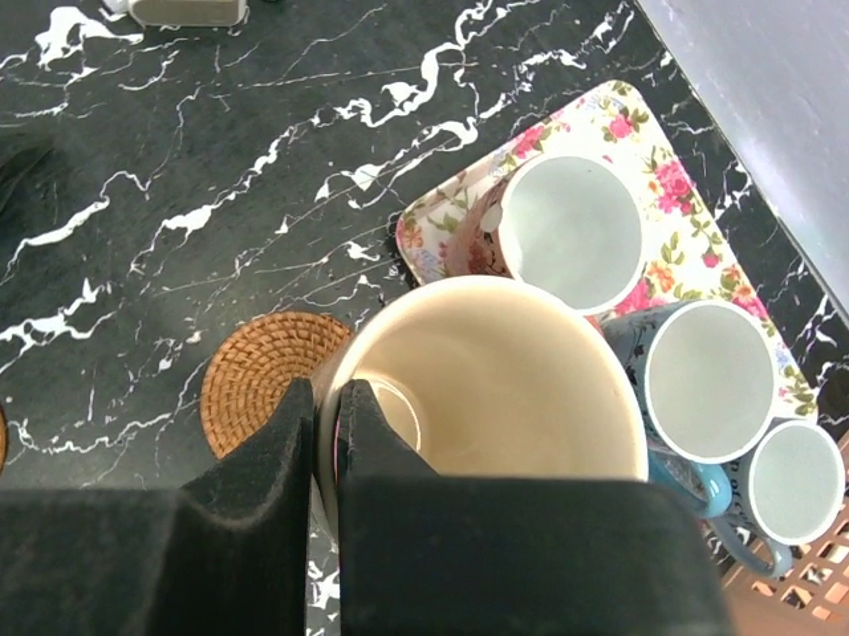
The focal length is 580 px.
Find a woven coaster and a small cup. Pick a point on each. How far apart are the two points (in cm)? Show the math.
Woven coaster: pixel (263, 378), depth ≈ 33.3 cm
Small cup: pixel (793, 480), depth ≈ 33.7 cm
Gap in the image plane ≈ 31.9 cm
Depth gap = 33.7 - 33.3 = 0.4 cm
Straight-line distance = sqrt(gap in the image plane^2 + depth gap^2) = sqrt(31.9^2 + 0.4^2) = 31.9 cm
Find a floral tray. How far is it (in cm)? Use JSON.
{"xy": [435, 219], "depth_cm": 36.7}
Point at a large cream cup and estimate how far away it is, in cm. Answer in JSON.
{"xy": [488, 384], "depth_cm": 19.3}
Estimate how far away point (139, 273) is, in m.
0.325
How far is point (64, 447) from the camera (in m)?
0.310
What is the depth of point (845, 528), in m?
0.391
